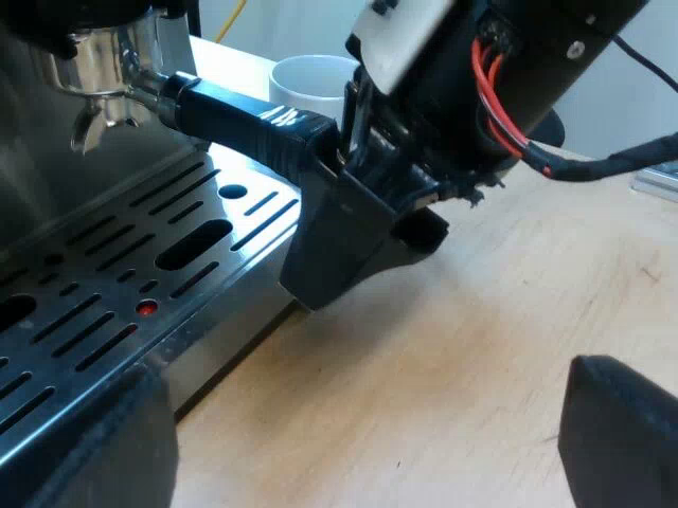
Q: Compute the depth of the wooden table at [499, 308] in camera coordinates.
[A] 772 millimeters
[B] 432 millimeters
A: B
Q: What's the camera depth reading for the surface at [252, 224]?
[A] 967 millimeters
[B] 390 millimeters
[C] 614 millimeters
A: B
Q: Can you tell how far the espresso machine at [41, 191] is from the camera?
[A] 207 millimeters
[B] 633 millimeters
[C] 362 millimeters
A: C
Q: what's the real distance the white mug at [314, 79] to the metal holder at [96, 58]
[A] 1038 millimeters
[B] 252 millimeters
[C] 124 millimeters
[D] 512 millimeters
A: B
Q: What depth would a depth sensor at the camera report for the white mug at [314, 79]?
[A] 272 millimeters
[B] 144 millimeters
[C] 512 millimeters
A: C
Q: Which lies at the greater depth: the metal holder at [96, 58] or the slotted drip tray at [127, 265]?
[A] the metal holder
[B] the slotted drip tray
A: B
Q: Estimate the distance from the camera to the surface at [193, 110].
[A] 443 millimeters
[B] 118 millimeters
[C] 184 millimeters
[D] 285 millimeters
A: D
